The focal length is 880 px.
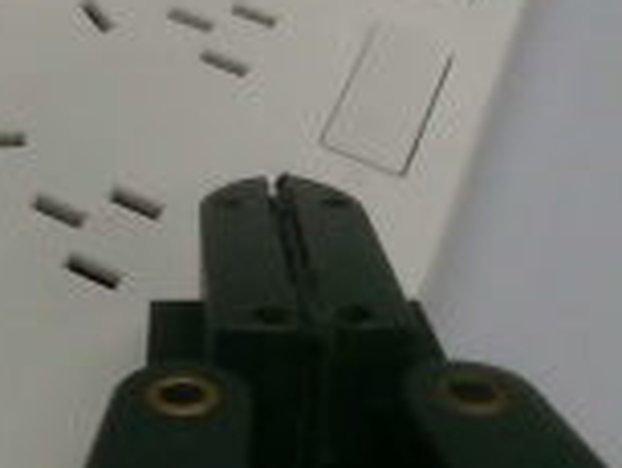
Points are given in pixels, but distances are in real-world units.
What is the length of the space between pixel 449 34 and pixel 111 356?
0.272ft

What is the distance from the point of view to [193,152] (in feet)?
0.430

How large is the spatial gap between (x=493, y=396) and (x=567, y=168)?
4.31 inches

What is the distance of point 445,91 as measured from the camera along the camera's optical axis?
0.148 meters

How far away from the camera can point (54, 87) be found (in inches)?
5.24

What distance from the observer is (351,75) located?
5.75 inches

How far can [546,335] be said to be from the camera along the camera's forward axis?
15.4 centimetres

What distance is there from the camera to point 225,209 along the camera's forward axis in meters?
0.098

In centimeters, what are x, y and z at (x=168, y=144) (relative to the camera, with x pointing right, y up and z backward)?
(-2.2, 1.4, -13.1)

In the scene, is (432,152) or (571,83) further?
(571,83)

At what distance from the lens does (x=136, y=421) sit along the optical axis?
0.067 metres

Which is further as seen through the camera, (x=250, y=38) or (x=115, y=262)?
(x=250, y=38)

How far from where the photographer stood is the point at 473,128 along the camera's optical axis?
0.145m

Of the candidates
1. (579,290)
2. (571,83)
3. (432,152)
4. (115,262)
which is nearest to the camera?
(115,262)

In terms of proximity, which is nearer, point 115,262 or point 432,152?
point 115,262

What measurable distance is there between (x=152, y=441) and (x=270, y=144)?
7.7cm

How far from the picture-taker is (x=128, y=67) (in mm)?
138

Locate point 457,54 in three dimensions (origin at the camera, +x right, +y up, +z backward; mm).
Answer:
(24, 30, -153)

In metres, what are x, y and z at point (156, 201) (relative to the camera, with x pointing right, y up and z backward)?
(-0.023, 0.005, -0.125)

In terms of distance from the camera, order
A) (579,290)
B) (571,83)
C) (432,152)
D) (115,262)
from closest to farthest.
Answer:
(115,262) < (432,152) < (579,290) < (571,83)

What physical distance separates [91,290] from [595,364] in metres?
0.085

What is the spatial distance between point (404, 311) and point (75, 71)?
79mm

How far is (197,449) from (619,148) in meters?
0.140
